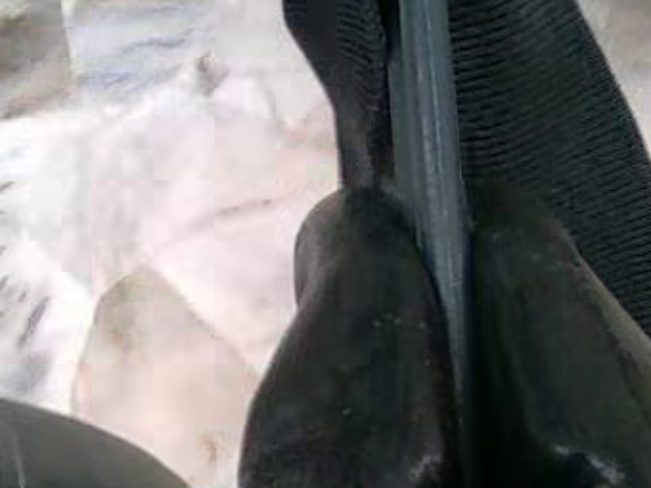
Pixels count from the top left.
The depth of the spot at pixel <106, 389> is 91 centimetres.
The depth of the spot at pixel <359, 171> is 11 centimetres.
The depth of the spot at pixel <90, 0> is 145 centimetres.
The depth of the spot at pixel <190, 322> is 94 centimetres.
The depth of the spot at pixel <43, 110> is 127 centimetres.
